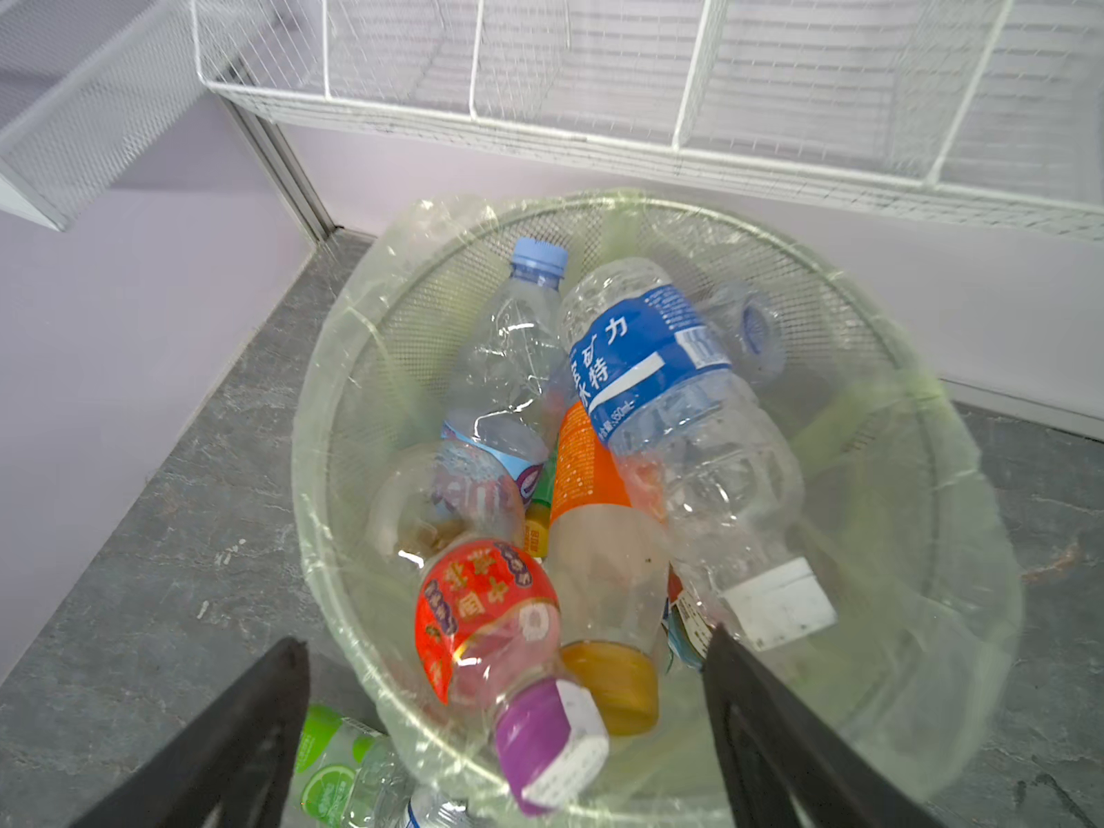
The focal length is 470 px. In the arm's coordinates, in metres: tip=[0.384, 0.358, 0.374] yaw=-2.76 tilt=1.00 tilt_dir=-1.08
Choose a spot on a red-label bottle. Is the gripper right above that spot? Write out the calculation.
Red-label bottle: pixel (484, 623)
Spot straight below the gripper: (531, 671)
Error right in the picture ≈ -0.015 m
Error up in the picture ≈ 0.014 m
Picture right, in the arm's axes = (cos(yaw), sin(yaw)) = (cos(-2.76), sin(-2.76)) = (-0.928, -0.372)
Picture up, in the arm's axes = (-sin(yaw), cos(yaw)) = (0.372, -0.928)
Move = error right * picture right + error up * picture up = -0.015 * (-0.928, -0.372) + 0.014 * (0.372, -0.928) = (0.019, -0.007) m
Target = tip + move = (0.384, 0.358) + (0.019, -0.007) = (0.403, 0.351) m
Length of the move = sqrt(0.019^2 + (-0.007)^2) = 0.02025 m
Lined up (within 0.02 m)? 0.02025 >= 0.02, so no
